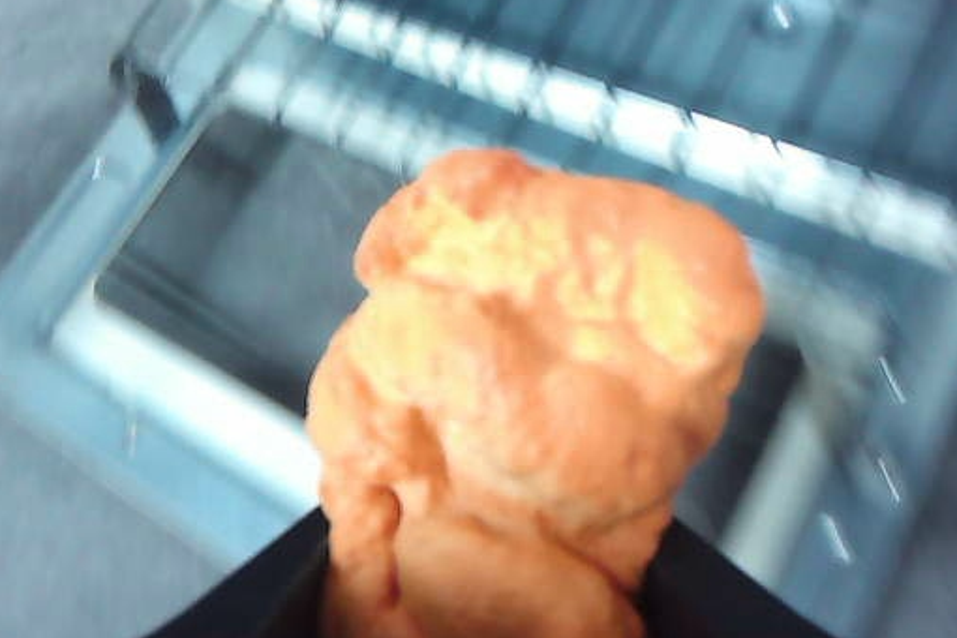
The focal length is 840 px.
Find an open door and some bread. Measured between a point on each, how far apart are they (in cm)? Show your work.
Open door: pixel (151, 410), depth: about 31.4 cm
Bread: pixel (533, 430), depth: about 8.8 cm
Difference across the image: about 13.0 cm
Depth difference = 31.4 - 8.8 = 22.6 cm
Total distance = sqrt(difference across the image^2 + depth difference^2) = sqrt(13.0^2 + 22.6^2) = 26.1 cm
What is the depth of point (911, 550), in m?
0.24
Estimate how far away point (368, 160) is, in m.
0.33
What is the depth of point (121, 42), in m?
0.39
